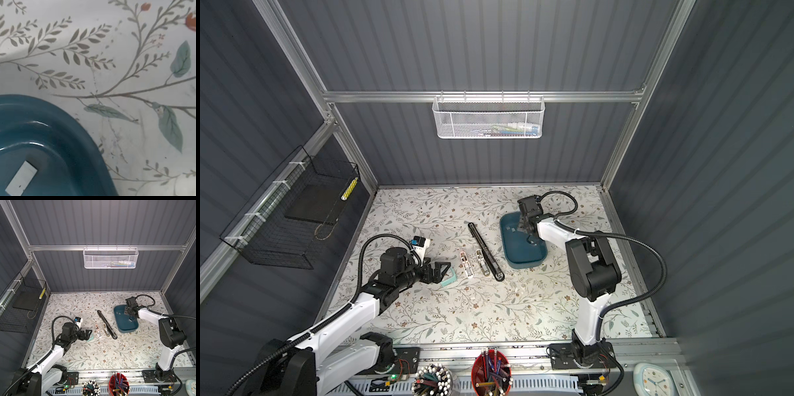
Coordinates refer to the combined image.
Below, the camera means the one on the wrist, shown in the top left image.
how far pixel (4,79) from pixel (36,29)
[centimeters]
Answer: 5.2 centimeters
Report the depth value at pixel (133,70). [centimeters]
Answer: 18.3 centimeters
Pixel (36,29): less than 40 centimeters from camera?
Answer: Yes
